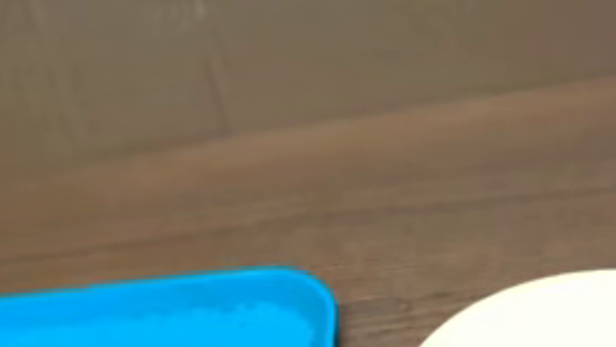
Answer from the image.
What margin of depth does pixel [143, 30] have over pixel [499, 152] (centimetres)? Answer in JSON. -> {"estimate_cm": 9.3}
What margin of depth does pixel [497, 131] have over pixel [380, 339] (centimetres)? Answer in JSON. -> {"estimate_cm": 17.5}
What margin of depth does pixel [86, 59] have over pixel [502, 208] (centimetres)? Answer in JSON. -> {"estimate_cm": 17.0}
